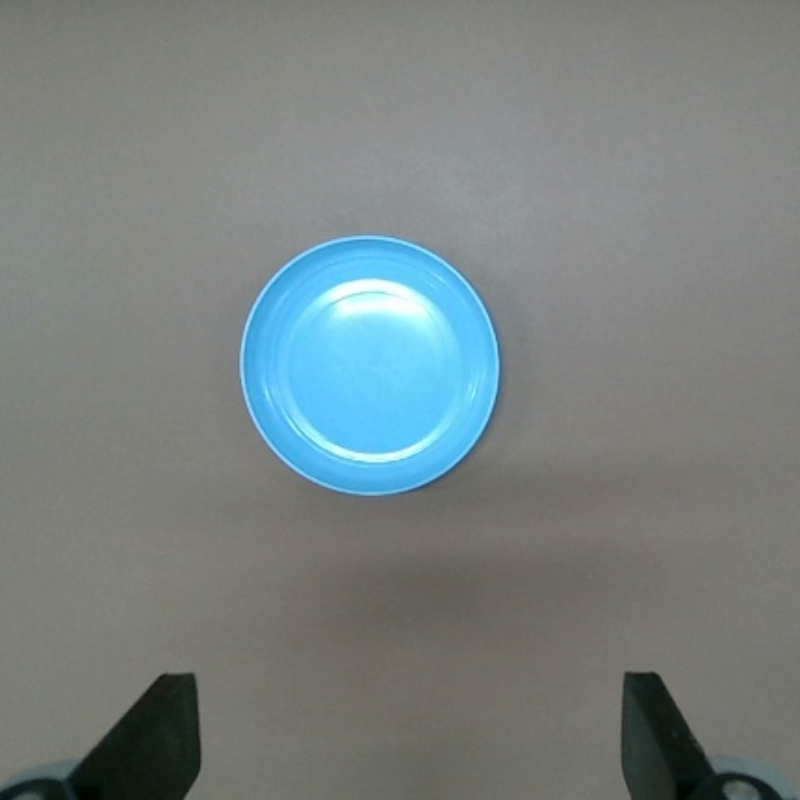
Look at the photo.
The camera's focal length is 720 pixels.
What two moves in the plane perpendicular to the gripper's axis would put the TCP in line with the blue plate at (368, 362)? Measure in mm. 61 millimeters left / 69 millimeters up
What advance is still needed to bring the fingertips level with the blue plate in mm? 405 millimeters
